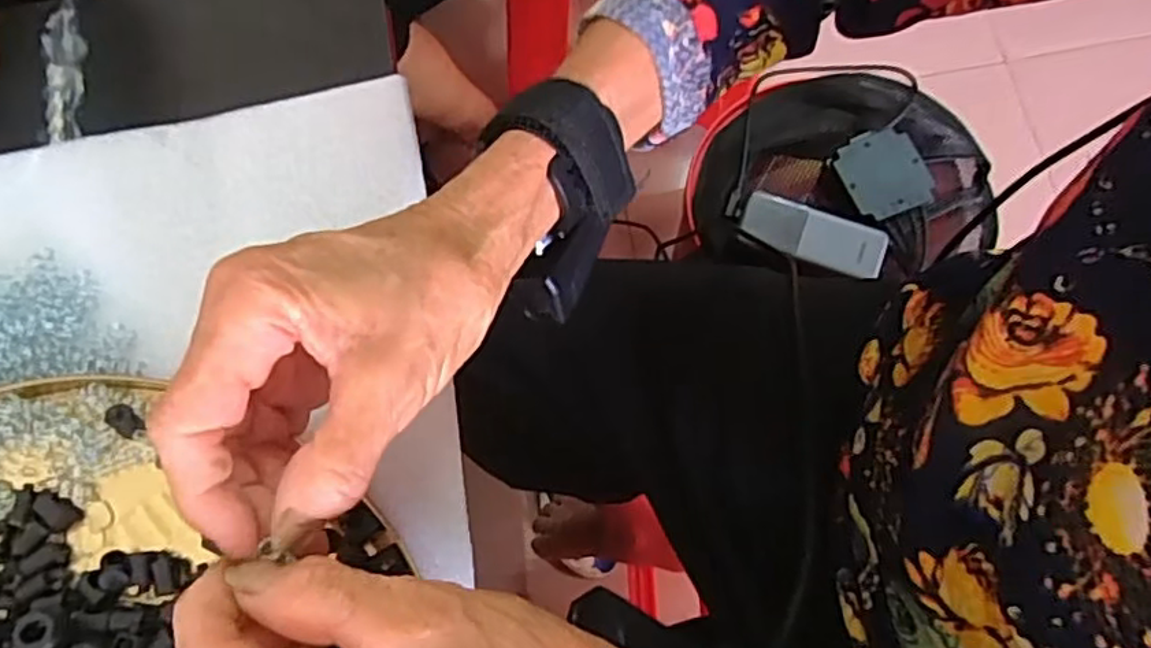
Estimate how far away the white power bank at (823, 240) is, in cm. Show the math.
Edges: (742, 212), (884, 260)
Real size ~ 13.7 cm
Size in the image = sqrt((884 - 742)**2 + (260 - 212)**2) = 150 px
Focal length ~ 790 px
Depth = focal length * real size / size in the image = 790 * 13.7 / 150 = 72.2 cm
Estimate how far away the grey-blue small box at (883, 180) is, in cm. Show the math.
Edges: (862, 134), (905, 212)
Real size ~ 8.2 cm
Size in the image = sqrt((905 - 862)**2 + (212 - 134)**2) = 89 px
Depth = focal length * real size / size in the image = 790 * 8.2 / 89 = 72.8 cm
